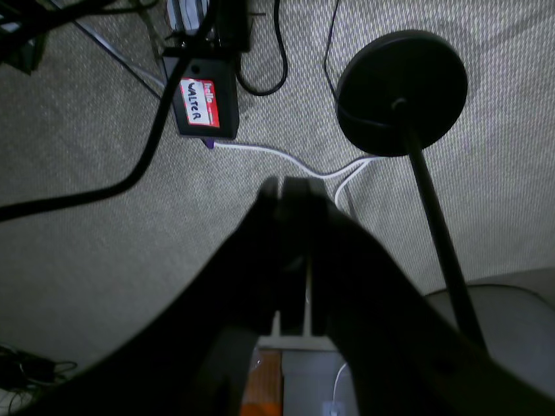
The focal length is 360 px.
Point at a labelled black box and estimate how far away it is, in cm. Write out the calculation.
Location: (204, 104)
Opposite edges: (201, 52), (201, 137)
Span in pixels = 137 − 52 = 85 px
True span ≈ 13.3 cm
Depth = focal length × true span / span in pixels = 360 × 13.3 / 85 = 56.3 cm
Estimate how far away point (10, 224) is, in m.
0.893
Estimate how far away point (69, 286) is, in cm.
111.5
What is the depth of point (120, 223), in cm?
88.9
